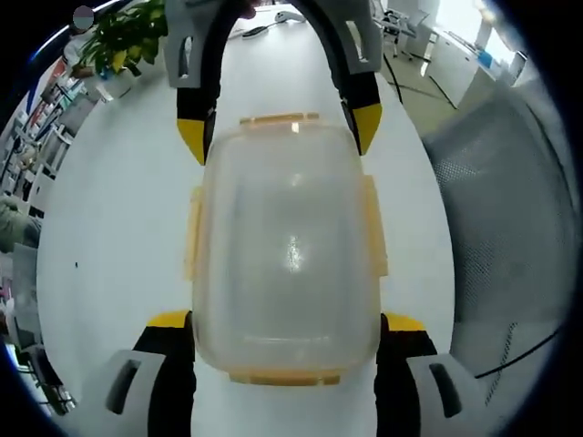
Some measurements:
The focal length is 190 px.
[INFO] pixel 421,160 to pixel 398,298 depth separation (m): 0.041
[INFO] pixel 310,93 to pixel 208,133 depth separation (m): 0.132
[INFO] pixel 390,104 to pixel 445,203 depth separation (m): 0.036
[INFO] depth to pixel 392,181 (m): 0.191
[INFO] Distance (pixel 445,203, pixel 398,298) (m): 0.148
